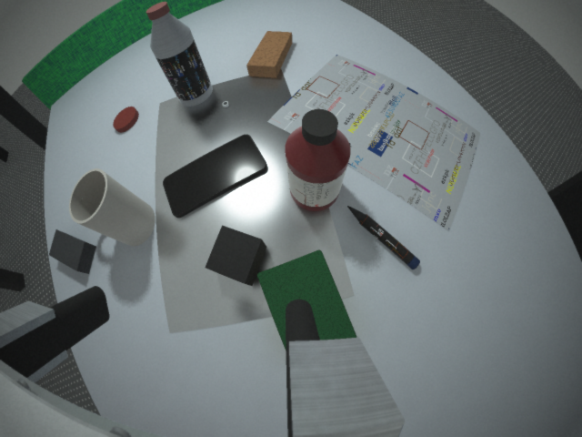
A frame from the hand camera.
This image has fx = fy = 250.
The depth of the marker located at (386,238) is 0.280 metres.
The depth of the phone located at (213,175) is 0.323 metres.
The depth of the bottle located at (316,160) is 0.215 metres.
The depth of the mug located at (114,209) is 0.231 metres.
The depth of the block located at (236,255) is 0.257 metres.
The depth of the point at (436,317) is 0.259 metres.
